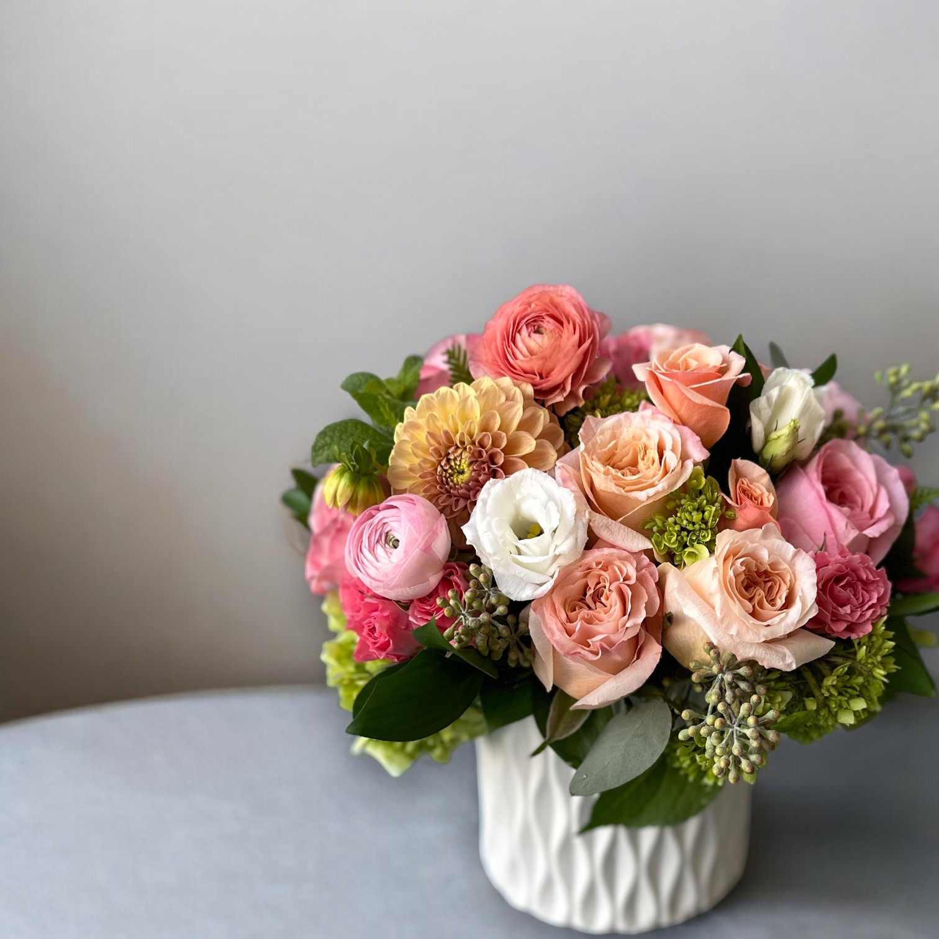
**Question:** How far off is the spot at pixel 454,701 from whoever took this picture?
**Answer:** 60.0cm.

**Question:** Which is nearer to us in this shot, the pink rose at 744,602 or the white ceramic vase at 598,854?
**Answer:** The pink rose.

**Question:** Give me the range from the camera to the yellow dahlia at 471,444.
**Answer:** 58.4cm.

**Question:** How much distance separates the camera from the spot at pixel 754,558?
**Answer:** 55.0cm.

